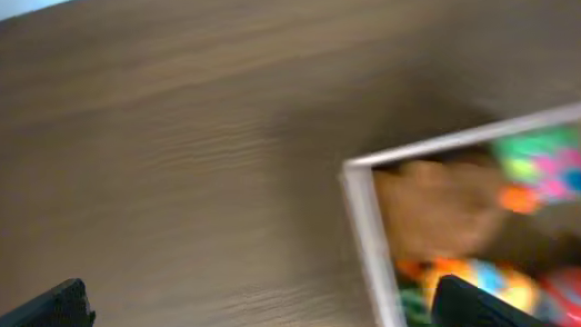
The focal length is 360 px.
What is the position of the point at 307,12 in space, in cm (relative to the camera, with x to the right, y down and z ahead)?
(1.8, -16.9, 40.8)

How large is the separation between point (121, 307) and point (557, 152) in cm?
44.1

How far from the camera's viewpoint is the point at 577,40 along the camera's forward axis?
37.5 cm

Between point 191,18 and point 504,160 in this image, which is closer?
point 504,160

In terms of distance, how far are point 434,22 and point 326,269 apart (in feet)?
0.927

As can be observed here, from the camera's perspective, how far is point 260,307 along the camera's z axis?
1.206 feet

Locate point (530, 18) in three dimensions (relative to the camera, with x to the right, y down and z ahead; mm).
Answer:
(243, -147, 383)

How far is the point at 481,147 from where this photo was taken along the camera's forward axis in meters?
0.303

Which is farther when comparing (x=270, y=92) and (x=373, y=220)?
(x=270, y=92)

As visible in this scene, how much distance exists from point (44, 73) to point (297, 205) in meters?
0.356

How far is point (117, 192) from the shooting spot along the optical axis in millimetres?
401

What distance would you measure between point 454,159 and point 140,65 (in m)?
0.353

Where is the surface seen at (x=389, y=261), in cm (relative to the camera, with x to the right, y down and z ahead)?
(8.5, 8.5, 31.6)

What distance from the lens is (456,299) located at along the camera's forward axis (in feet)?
0.288

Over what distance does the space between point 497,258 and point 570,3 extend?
0.871 feet

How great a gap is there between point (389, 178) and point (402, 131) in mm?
100

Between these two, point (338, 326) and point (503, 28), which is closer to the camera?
point (338, 326)

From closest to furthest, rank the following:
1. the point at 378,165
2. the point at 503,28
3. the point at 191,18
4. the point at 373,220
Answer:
the point at 373,220
the point at 378,165
the point at 503,28
the point at 191,18

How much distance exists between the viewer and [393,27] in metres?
0.396

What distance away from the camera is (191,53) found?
0.416 metres

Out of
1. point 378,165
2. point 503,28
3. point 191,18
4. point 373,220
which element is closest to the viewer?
point 373,220

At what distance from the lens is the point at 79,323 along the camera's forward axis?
0.284 ft

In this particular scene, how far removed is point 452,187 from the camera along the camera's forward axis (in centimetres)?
28.7
